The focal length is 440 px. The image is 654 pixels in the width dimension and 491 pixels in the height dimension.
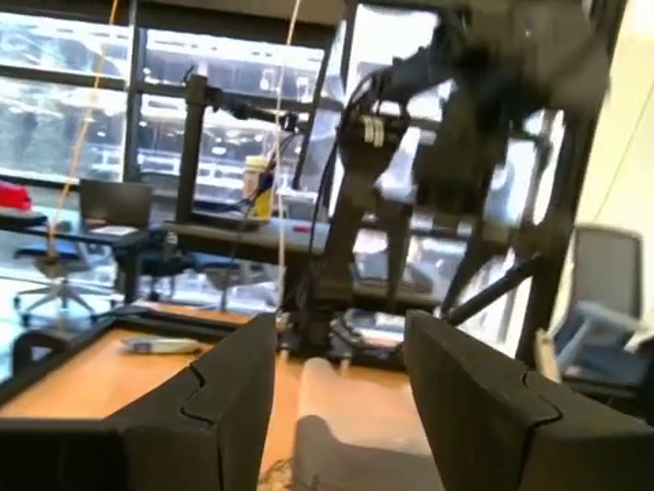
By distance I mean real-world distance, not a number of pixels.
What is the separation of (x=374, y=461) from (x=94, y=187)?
2.33 meters

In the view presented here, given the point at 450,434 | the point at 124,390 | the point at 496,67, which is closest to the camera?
the point at 450,434

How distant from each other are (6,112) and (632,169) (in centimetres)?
457.6

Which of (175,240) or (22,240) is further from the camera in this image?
(22,240)

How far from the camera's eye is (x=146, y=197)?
7.625ft

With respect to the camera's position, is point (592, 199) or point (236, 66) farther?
point (236, 66)

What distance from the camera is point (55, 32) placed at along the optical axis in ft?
10.75

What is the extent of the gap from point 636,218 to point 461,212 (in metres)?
3.23

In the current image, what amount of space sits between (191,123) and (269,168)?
345mm

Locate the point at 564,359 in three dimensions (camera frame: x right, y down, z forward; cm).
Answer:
(107.8, 52.0, 209.1)

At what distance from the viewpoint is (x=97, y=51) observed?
130.56 inches

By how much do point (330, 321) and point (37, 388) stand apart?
45.7 centimetres

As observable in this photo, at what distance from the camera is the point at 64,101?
11.004 feet

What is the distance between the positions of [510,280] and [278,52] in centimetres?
312.4

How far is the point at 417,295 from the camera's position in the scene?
110.0 centimetres

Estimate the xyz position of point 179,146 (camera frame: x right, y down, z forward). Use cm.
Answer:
(-118.8, -79.1, 344.9)

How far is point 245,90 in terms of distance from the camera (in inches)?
134.51

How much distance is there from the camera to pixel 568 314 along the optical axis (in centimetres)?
211.3

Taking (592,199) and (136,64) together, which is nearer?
(592,199)

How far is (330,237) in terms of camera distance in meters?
0.72

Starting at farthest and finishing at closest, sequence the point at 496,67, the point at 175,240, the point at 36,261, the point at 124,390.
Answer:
the point at 36,261, the point at 175,240, the point at 124,390, the point at 496,67

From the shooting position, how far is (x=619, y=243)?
7.608ft

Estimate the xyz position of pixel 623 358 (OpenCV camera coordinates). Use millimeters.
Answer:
(1388, 530, 2177)
